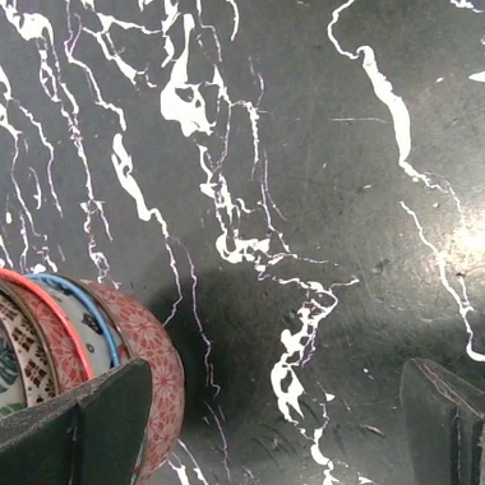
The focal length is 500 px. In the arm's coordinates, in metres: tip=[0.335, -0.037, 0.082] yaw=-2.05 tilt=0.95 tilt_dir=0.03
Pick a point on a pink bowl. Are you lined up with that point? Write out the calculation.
Pink bowl: pixel (147, 338)
Where the gripper would land if it went straight down: (374, 339)
Offset right in the image: about -0.086 m
Offset up in the image: about -0.001 m
Image right, in the arm's axes = (cos(yaw), sin(yaw)) = (cos(-2.05), sin(-2.05)) = (-0.461, -0.887)
Image up, in the arm's axes = (-sin(yaw), cos(yaw)) = (0.887, -0.461)
Move = offset right * image right + offset up * image up = -0.086 * (-0.461, -0.887) + (-0.001) * (0.887, -0.461) = (0.039, 0.077) m
Target = tip + move = (0.335, -0.037) + (0.039, 0.077) = (0.374, 0.040) m
Distance to move = sqrt(0.039^2 + 0.077^2) = 0.086 m
Lined up (within 0.02 m)? 0.086 >= 0.02, so no
